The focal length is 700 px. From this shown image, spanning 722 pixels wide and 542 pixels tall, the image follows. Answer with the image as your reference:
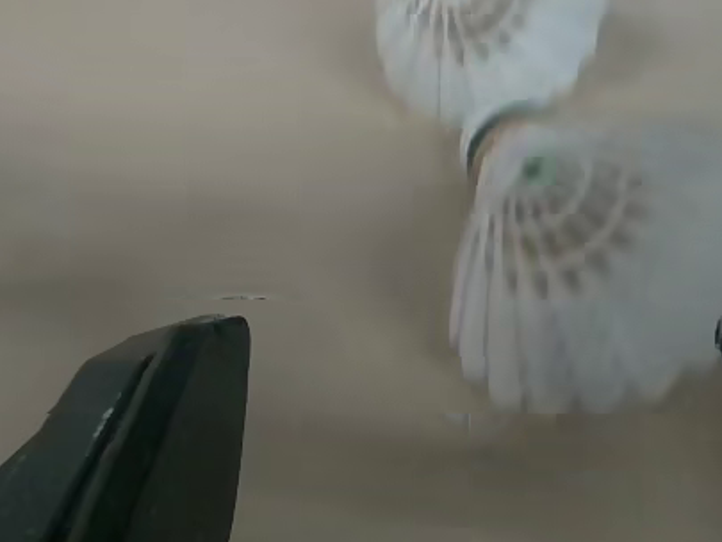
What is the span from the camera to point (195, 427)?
7.6 centimetres

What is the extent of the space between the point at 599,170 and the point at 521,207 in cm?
1.9

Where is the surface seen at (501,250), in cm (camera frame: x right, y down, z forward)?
(3.0, -0.4, 14.7)

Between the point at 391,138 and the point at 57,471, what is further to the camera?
the point at 391,138

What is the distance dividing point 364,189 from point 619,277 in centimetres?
7.0

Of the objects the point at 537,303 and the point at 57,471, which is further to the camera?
the point at 537,303

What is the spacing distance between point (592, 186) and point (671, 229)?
0.019 meters

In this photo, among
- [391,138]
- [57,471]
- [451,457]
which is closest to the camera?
[57,471]

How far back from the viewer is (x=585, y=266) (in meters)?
0.137

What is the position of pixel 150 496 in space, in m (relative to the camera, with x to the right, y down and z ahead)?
(-0.019, 0.020, 0.064)

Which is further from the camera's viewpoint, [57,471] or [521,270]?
[521,270]

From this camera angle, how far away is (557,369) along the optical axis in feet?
0.436

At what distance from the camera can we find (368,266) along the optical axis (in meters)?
0.157

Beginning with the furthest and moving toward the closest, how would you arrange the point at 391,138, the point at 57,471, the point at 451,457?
the point at 391,138, the point at 451,457, the point at 57,471

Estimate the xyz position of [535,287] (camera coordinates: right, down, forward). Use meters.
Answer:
(0.036, 0.004, 0.142)

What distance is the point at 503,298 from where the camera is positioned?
0.143 metres

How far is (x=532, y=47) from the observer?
0.649 ft

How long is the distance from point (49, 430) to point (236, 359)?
0.031 m

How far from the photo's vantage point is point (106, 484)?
0.061 metres

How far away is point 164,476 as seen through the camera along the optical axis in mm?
67

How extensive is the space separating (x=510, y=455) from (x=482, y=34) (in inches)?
5.08

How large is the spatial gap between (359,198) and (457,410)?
2.63 inches

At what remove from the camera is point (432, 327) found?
14.4 cm
